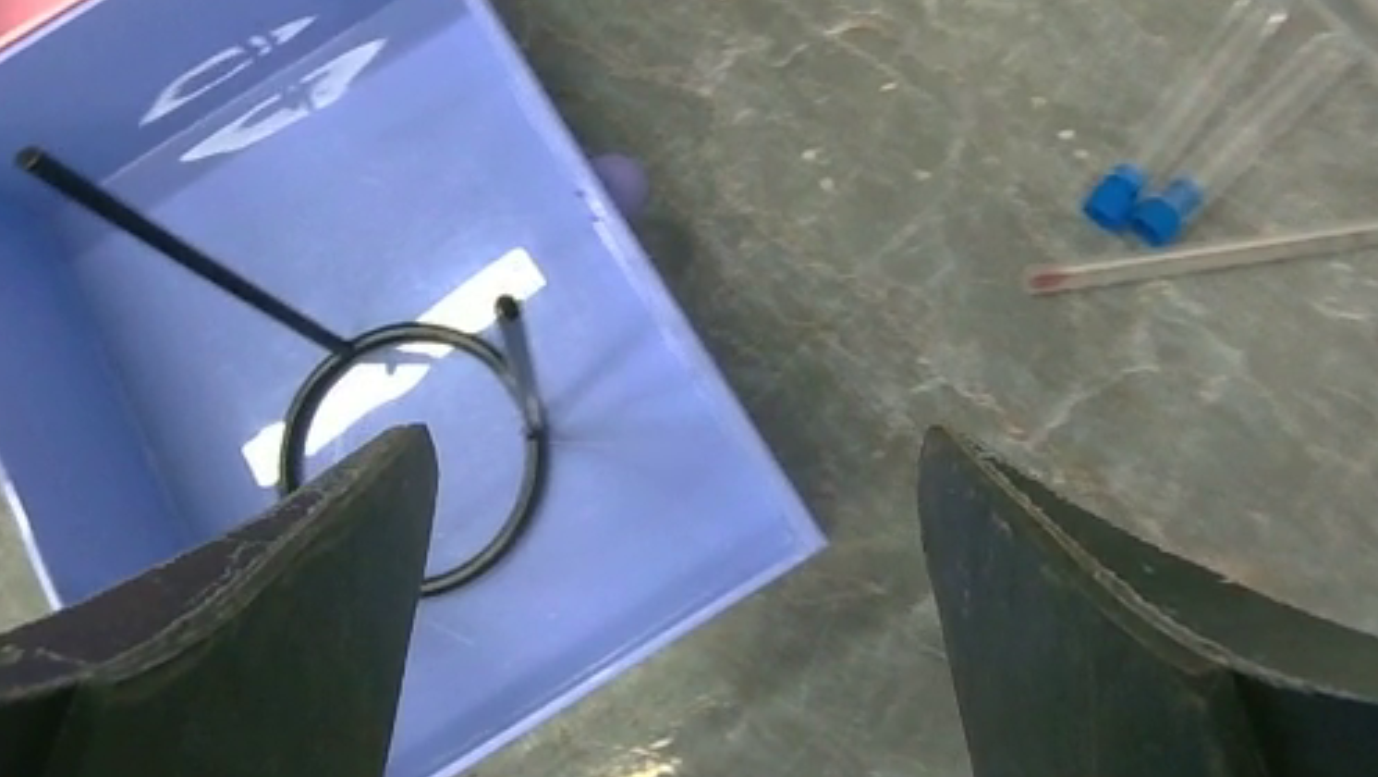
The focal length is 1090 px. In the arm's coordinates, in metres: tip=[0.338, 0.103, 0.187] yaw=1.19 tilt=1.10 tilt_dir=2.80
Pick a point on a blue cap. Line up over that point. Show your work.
Blue cap: at (1157, 223)
Spot straight below the gripper: (727, 518)
Offset right in the picture ≈ 0.124 m
Offset up in the picture ≈ 0.081 m
Picture right, in the arm's axes = (cos(yaw), sin(yaw)) = (cos(1.19), sin(1.19)) = (0.372, 0.928)
Picture up, in the arm's axes = (-sin(yaw), cos(yaw)) = (-0.928, 0.372)
Move = offset right × picture right + offset up × picture up = 0.124 × (0.372, 0.928) + 0.081 × (-0.928, 0.372) = (-0.029, 0.145) m
Target = tip + move = (0.338, 0.103) + (-0.029, 0.145) = (0.309, 0.248) m
Length of the move = √((-0.029)² + 0.145²) = 0.148 m
Lined up before the move (within 0.02 m)? 0.148 ≥ 0.02, so no
